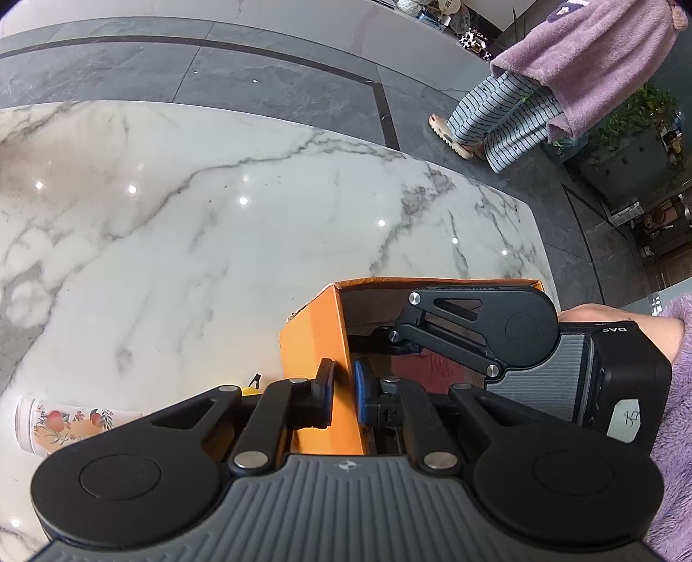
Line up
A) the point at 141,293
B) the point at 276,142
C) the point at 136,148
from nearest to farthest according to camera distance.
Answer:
the point at 141,293
the point at 136,148
the point at 276,142

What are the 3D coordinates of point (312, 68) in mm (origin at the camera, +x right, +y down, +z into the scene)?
(-136, -886, 1074)

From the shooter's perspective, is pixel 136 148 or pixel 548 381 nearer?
pixel 548 381

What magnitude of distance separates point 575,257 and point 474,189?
1.61 m

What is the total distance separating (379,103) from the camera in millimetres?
1167

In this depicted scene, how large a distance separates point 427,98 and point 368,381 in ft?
5.42

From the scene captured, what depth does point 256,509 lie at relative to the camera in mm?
45

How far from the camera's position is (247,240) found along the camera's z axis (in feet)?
0.92

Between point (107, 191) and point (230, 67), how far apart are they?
98.3cm

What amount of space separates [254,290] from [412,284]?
0.14 metres

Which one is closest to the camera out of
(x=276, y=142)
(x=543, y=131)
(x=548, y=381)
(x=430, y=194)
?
(x=548, y=381)

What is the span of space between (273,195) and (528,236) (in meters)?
0.46

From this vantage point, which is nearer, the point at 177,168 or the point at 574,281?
the point at 177,168

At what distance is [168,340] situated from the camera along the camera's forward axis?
222mm

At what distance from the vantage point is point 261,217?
29.5 cm

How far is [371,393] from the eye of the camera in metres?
0.11

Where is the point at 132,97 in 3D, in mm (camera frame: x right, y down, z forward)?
(-655, -589, 693)

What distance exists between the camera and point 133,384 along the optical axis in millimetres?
198

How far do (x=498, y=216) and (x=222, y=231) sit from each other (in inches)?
16.83

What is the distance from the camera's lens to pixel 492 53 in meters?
1.35

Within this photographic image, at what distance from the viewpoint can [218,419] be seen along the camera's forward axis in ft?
0.24

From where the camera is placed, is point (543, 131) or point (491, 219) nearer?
point (491, 219)

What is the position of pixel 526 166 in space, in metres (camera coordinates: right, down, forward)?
(1.104, -0.758, 1.660)
